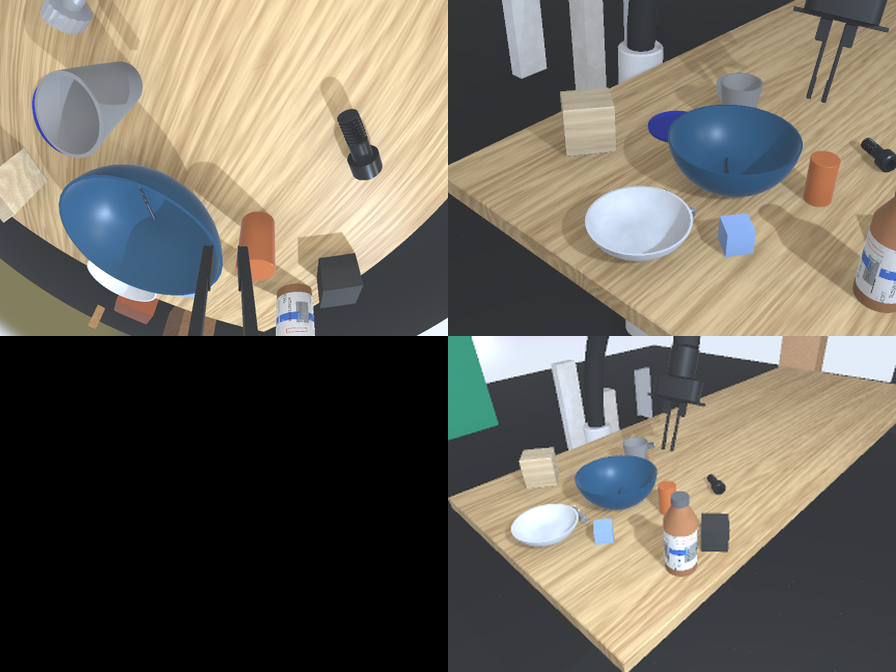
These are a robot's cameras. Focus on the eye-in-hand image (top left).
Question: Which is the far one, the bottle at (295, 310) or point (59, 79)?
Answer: The bottle at (295, 310)

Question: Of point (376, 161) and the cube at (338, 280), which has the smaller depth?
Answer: Point (376, 161)

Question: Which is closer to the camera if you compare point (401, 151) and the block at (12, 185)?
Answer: Point (401, 151)

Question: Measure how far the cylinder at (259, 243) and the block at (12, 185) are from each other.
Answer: ~31.7 cm

